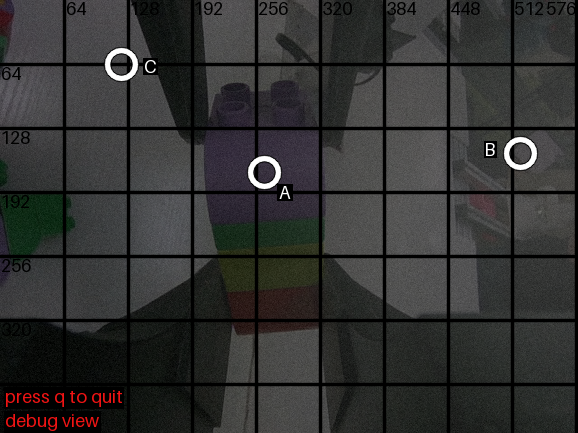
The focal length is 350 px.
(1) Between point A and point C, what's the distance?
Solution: 32.3 cm
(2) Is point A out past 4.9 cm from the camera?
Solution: yes
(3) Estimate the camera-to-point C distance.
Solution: 34.0 cm
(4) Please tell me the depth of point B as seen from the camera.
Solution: 214.4 cm
